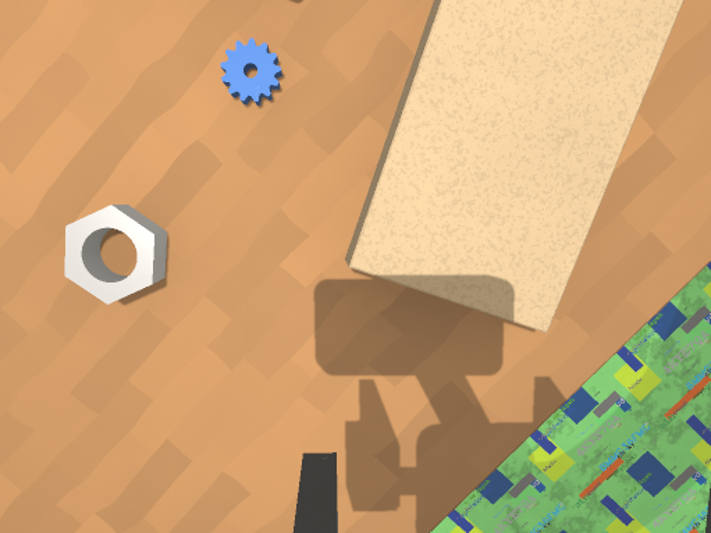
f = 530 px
the surface at (x=180, y=149) → the box at (x=516, y=121) length - 149 mm.
depth at the surface at (x=10, y=124) - 237 mm.
depth reading for the gear at (x=248, y=61) - 232 mm.
larger camera distance the box at (x=516, y=121) or the surface at (x=557, y=484) - The surface at (x=557, y=484).
measured depth of the nut at (x=91, y=259) - 236 mm.
the surface at (x=180, y=149) camera distance - 244 mm.
estimated depth of the surface at (x=526, y=88) - 221 mm.
depth to the surface at (x=489, y=340) - 268 mm.
